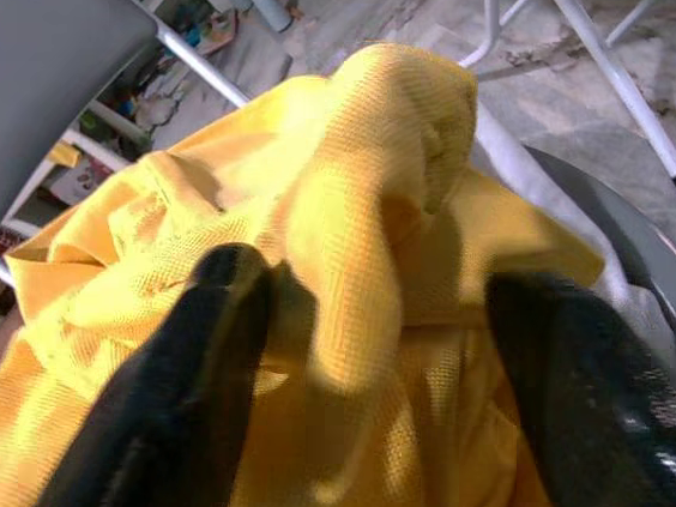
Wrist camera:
Q: The yellow shirt seen at <368, 206> closer than the surface at <671, 46>?
A: yes
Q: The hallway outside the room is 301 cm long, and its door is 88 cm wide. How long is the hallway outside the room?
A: 301 cm
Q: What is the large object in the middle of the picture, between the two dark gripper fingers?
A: It is a piece of fabric, possibly a garment.
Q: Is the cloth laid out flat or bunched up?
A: The cloth is bunched up and wrinkled.
Q: How much farther into the scene does the surface at <6, 397> lie than the surface at <362, 397>? Roughly is fine.
A: 57 mm behind.
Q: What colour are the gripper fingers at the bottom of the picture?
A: The gripper fingers are black.
